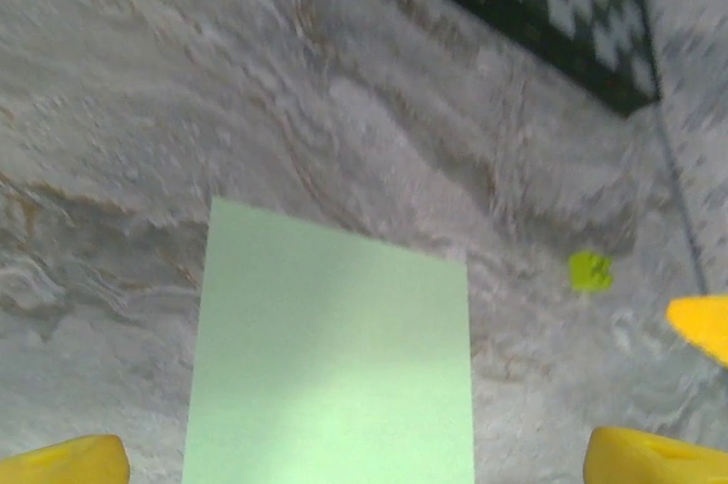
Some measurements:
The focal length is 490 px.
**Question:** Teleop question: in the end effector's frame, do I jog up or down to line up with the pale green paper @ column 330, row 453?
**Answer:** down

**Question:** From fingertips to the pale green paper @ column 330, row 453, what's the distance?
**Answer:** 18.8 cm

